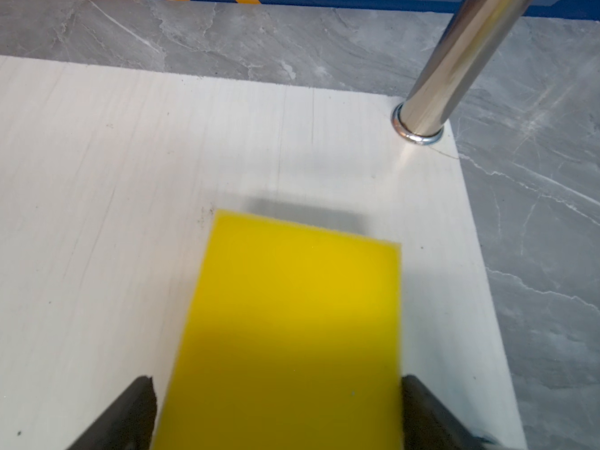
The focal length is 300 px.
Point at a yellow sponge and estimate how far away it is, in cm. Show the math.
Pixel: (279, 419)
Endpoints: (178, 353), (398, 353)
Size in the image = 398 - 178 = 220 px
Actual size ≈ 6.8 cm
Distance from the camera = focal length · actual size / size in the image = 300 · 6.8 / 220 = 9.3 cm
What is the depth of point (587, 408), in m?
0.179
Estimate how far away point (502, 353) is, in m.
0.126
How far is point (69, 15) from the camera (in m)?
0.301
